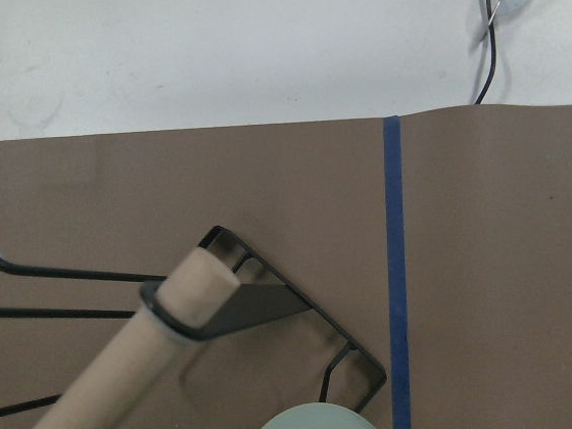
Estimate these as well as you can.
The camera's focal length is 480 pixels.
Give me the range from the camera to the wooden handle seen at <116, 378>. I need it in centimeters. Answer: 10.9 centimeters
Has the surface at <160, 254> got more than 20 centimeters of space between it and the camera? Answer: yes
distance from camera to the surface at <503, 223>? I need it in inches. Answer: 10.6 inches
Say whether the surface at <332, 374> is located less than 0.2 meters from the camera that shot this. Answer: no
